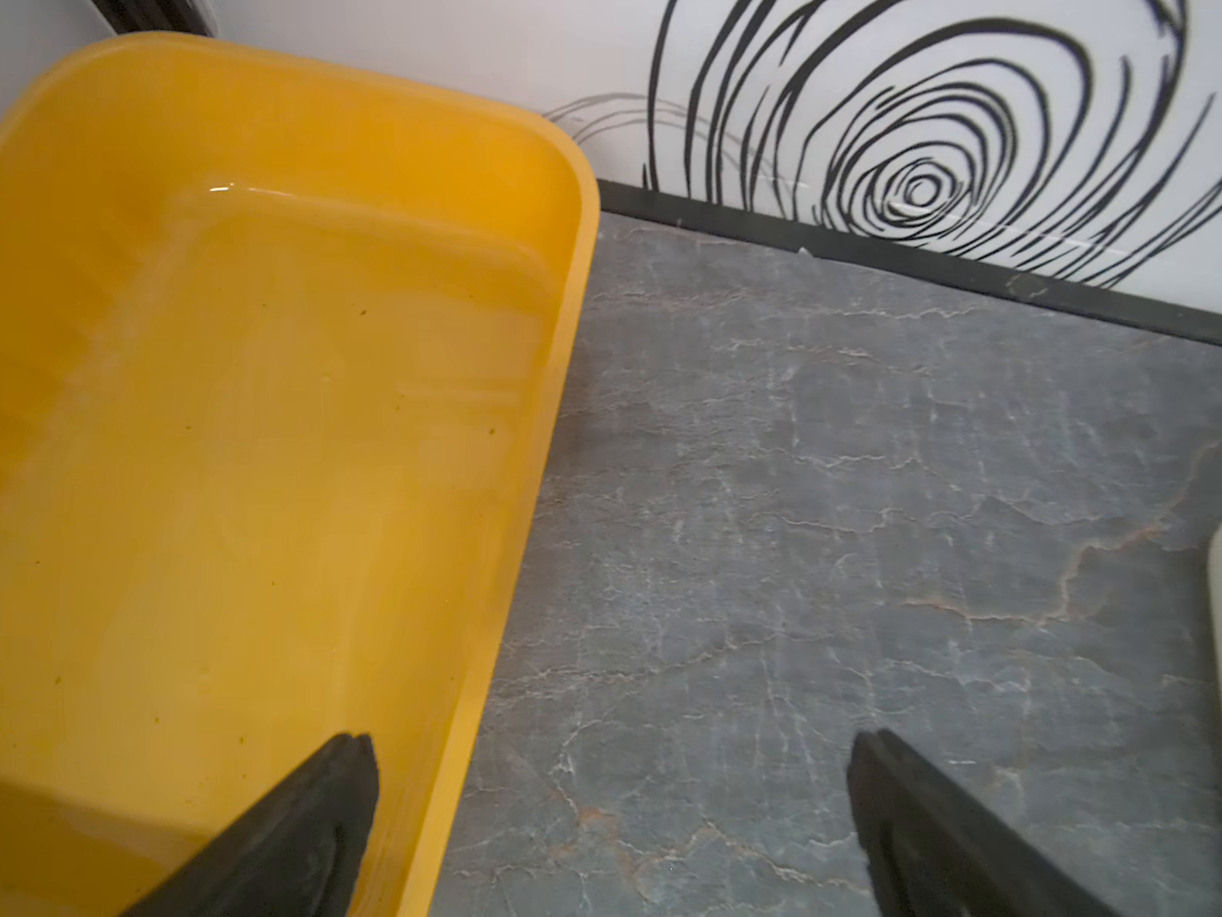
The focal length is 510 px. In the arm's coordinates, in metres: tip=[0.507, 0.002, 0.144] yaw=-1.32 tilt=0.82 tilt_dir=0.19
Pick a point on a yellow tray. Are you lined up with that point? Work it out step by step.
Yellow tray: at (234, 291)
Where the gripper would land, going straight down: (587, 702)
Error right in the picture: about -0.187 m
Error up in the picture: about 0.188 m
Picture right, in the arm's axes = (cos(yaw), sin(yaw)) = (cos(-1.32), sin(-1.32)) = (0.248, -0.969)
Picture up, in the arm's axes = (-sin(yaw), cos(yaw)) = (0.969, 0.248)
Move = error right * picture right + error up * picture up = -0.187 * (0.248, -0.969) + 0.188 * (0.969, 0.248) = (0.136, 0.228) m
New position = tip + move = (0.507, 0.002) + (0.136, 0.228) = (0.643, 0.230) m
Length of the move = sqrt(0.136^2 + 0.228^2) = 0.265 m
Lined up (within 0.02 m)? 0.265 >= 0.02, so no
